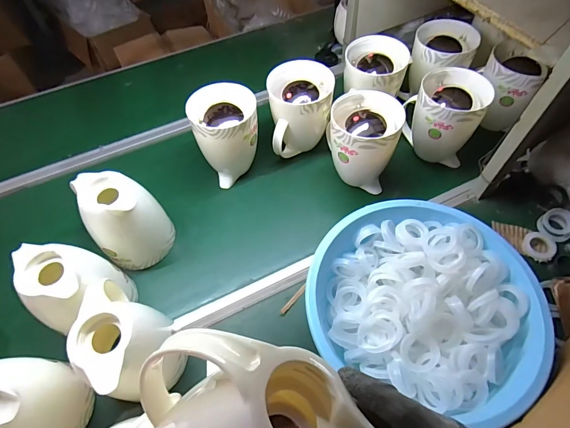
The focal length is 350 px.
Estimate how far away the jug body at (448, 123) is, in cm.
83.5
